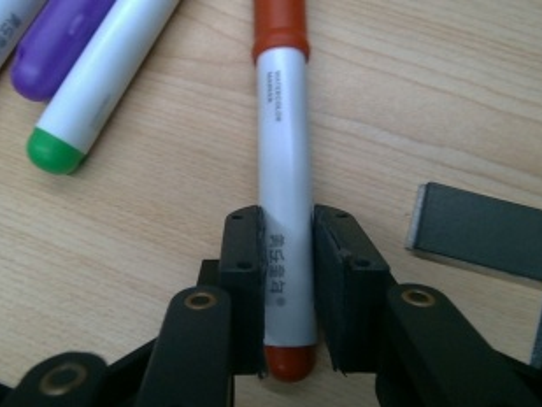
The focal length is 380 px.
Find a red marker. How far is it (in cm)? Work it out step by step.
Pixel: (279, 46)
Endpoints: (260, 191), (311, 190)
Size in the image = sqrt((311 - 260)^2 + (191 - 190)^2) = 51 px
Real size ≈ 1.2 cm
Distance from the camera = focal length * real size / size in the image = 380 * 1.2 / 51 = 8.9 cm
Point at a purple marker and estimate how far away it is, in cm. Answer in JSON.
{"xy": [55, 39], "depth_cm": 11.2}
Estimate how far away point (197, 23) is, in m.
0.13
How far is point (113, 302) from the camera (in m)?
0.11
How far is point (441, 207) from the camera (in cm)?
11.1
